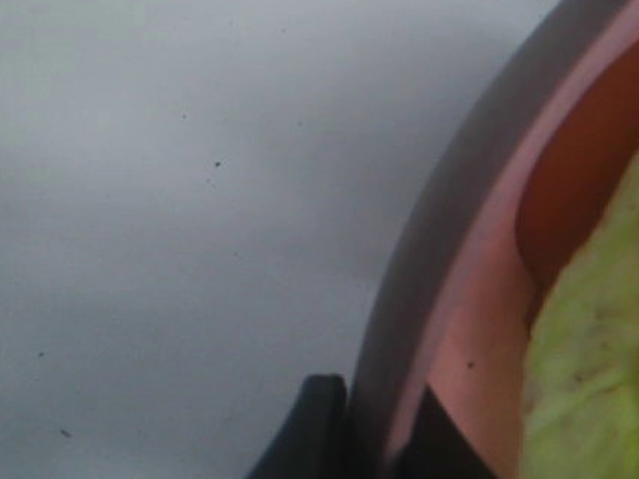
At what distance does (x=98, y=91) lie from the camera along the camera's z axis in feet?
0.713

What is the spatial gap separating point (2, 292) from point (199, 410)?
0.264 ft

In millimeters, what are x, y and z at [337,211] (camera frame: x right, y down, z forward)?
(6, -10, 266)

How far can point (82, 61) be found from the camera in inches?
8.39

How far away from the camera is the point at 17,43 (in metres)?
0.205

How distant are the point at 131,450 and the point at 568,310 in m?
0.196

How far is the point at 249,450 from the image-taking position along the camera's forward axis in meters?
0.285

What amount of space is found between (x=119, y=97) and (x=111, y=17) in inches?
0.88

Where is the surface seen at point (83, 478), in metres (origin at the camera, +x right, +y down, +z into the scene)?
(-0.079, 0.081, 0.257)

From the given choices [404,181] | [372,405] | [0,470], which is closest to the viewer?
[372,405]

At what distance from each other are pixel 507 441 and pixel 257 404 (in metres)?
0.178

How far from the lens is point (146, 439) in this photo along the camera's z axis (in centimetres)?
26.3

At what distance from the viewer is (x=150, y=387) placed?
0.257m

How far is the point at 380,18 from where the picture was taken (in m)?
0.248

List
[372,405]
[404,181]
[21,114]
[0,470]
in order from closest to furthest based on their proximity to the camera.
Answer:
[372,405], [21,114], [0,470], [404,181]

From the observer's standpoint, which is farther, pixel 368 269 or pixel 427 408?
pixel 368 269

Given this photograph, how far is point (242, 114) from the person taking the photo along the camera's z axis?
0.238 m

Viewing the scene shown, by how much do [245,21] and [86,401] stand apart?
0.434 feet

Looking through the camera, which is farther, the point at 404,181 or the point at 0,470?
the point at 404,181

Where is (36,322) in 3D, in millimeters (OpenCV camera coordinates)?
(-86, 25, 232)

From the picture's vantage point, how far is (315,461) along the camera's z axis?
0.088 metres

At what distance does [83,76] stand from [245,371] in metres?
0.117

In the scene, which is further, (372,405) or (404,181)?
(404,181)
